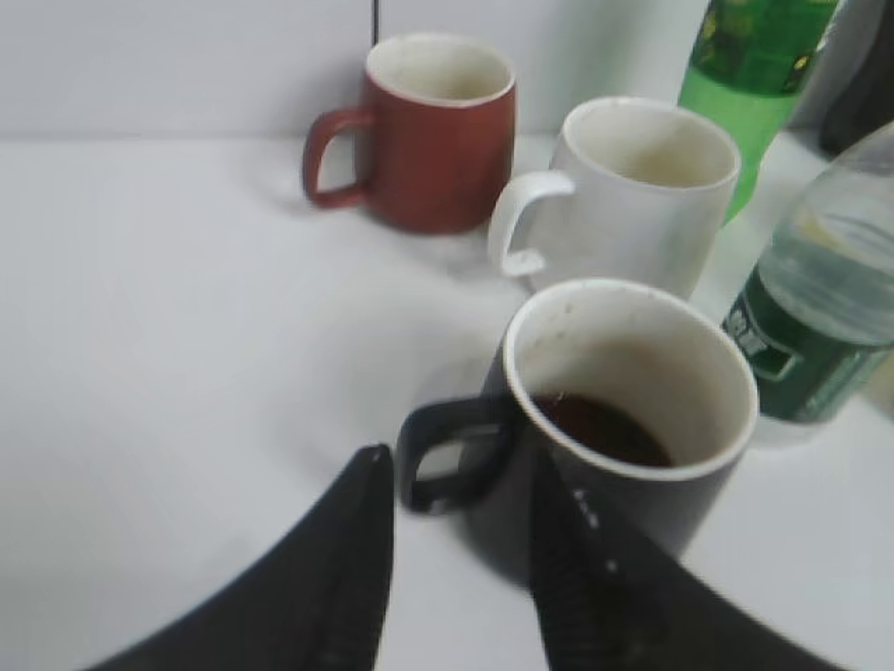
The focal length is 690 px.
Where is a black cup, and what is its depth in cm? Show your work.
Position in the image: (619, 343)
Edge pixels: (493, 561), (672, 297)
Apparent size = √((672 - 493)² + (561 - 297)²) = 319 px
Physical size ≈ 11.6 cm
Distance from the camera = focal length · physical size / apparent size = 690 · 11.6 / 319 = 25.1 cm
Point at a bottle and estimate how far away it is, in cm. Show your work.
Position in the image: (756, 48)
Edge pixels: (688, 65), (790, 113)
Apparent size = √((790 - 688)² + (113 - 65)²) = 113 px
Physical size ≈ 5.6 cm
Distance from the camera = focal length · physical size / apparent size = 690 · 5.6 / 113 = 34.2 cm
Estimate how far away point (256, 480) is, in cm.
27.0
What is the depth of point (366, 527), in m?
0.089
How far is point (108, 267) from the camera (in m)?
0.343
